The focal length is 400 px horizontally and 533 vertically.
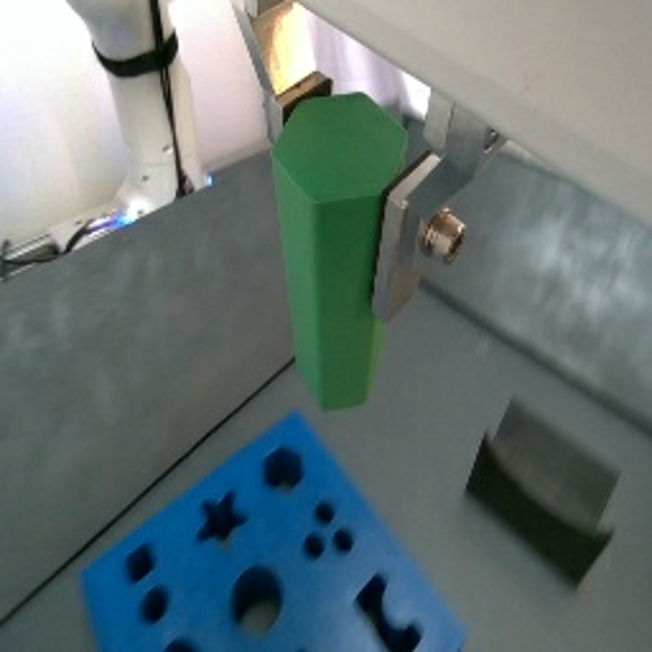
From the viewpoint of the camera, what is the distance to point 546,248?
588 millimetres

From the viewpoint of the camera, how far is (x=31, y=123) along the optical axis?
2.324ft

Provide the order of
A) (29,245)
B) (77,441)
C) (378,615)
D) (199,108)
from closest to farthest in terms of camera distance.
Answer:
(378,615)
(77,441)
(29,245)
(199,108)

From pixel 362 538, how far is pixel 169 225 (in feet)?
1.11

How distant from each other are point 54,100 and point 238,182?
0.45m

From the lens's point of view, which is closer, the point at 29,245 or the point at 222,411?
the point at 222,411

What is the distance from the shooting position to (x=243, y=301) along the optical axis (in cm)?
52.1

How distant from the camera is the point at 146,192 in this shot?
628 millimetres

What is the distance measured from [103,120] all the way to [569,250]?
847 millimetres

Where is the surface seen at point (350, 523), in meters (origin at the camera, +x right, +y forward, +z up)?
(0.029, 0.367, -0.135)

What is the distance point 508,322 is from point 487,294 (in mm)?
45

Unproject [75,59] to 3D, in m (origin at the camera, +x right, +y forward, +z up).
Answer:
(-0.443, 0.719, 0.368)

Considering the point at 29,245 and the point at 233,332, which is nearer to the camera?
the point at 233,332

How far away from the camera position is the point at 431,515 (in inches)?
16.90

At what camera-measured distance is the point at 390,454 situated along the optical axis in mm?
475

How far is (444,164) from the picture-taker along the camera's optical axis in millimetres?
100

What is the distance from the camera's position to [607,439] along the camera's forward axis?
0.49 meters

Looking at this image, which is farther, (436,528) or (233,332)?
(233,332)

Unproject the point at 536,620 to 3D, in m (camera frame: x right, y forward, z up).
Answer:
(0.204, 0.369, -0.205)

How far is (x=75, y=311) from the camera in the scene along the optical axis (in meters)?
0.40

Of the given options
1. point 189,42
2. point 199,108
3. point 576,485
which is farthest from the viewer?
point 199,108

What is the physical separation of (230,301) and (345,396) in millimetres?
360

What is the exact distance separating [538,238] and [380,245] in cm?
57.8
